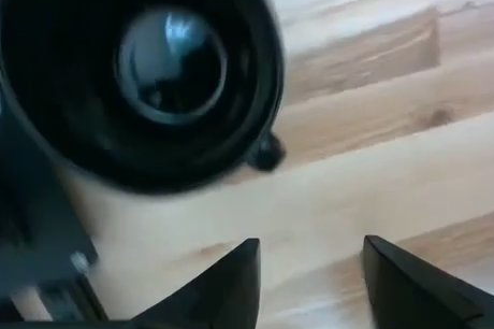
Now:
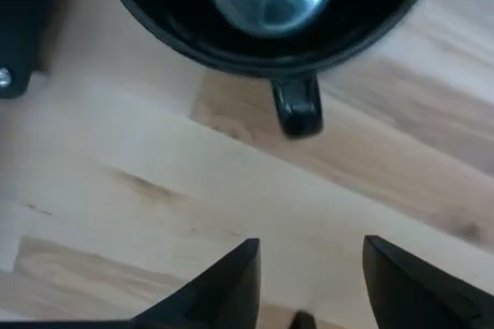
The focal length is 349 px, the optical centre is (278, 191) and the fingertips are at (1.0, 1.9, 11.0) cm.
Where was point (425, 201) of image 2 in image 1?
[393, 121]
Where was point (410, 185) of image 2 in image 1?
[373, 120]
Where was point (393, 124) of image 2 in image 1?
[329, 92]
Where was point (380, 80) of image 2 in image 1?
[298, 70]
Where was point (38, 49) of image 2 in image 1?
[84, 228]
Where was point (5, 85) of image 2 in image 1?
[84, 260]
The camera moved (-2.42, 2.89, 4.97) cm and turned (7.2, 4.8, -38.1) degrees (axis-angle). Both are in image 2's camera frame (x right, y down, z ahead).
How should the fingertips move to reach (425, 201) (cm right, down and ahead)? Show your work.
In image 1: (393, 121)
Lens distortion: small
With the camera's turn undone = (393, 121) rotated by (-7.2, -4.8, 38.1) degrees = (367, 237)
Parallax in x = 367 - 425 = -58 px
Pixels from centre = 367 - 278 = 89 px
Depth = (focal length * move right - pixels from centre * move ahead) / parallax = (349 * (-2.42) - 89 * 4.97) / (-58) = (-844.58 - 442.33) / (-58) = -1286.91 / (-58) = 22.2 cm
Right of the camera = (x - centre x) * depth / focal length = (425 - 278) * 22.2 / 349 = 9.4 cm
Down from the camera = (y - centre y) * depth / focal length = (201 - 191) * 22.2 / 349 = 0.6 cm
From the fingertips = (right, down, depth) - fingertips = (9.4, 0.6, 22.2) - (1.0, 1.9, 11.0) = (8.4, -1.3, 11.2) cm
Between the fingers? no
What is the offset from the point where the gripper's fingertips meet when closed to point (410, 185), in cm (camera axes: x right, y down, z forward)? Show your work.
In image 1: (373, 120)
Lens distortion: small
With the camera's turn undone = (373, 120) rotated by (-7.2, -4.8, 38.1) degrees = (353, 225)
Parallax in x = 353 - 410 = -57 px
Pixels from centre = 353 - 278 = 75 px
Depth = (focal length * move right - pixels from centre * move ahead) / parallax = (349 * (-2.42) - 75 * 4.97) / (-57) = (-844.58 - 372.75) / (-57) = -1217.33 / (-57) = 21.4 cm
Right of the camera = (x - centre x) * depth / focal length = (410 - 278) * 21.4 / 349 = 8.1 cm
Down from the camera = (y - centre y) * depth / focal length = (185 - 191) * 21.4 / 349 = -0.4 cm
From the fingertips = (right, down, depth) - fingertips = (8.1, -0.4, 21.4) - (1.0, 1.9, 11.0) = (7.1, -2.3, 10.4) cm
Between the fingers? no
